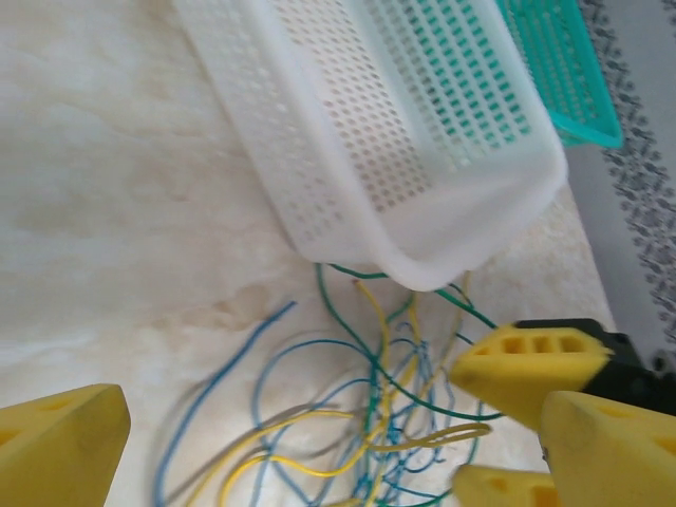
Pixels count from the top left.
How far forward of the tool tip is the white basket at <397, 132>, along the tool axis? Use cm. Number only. 32.9
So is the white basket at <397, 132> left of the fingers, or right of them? right
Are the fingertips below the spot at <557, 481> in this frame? no
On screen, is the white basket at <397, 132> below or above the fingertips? above
